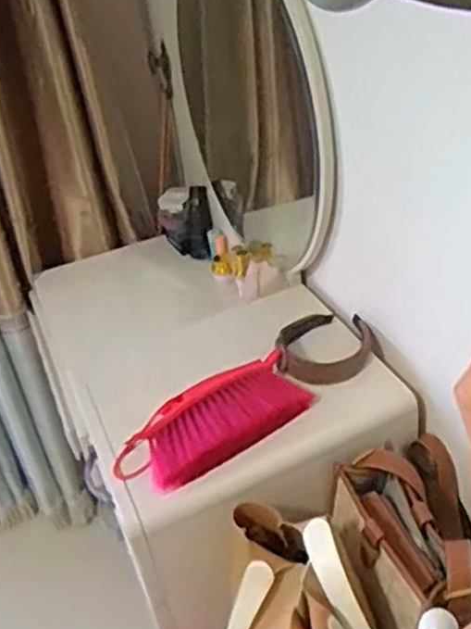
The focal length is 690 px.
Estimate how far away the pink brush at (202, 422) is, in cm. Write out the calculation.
Edges: (117, 479), (286, 377)
Physical size parallel to the image plane ≈ 25.4 cm
Size in pixels = √((286 - 117)² + (479 - 377)²) = 197 px
Distance = focal length × physical size / size in pixels = 690 × 25.4 / 197 = 89.0 cm
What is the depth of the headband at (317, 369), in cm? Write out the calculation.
Edges: (275, 348), (379, 348)
Physical size parallel to the image plane ≈ 15.3 cm
Size in pixels = 379 - 275 = 104 px
Distance = focal length × physical size / size in pixels = 690 × 15.3 / 104 = 101.5 cm
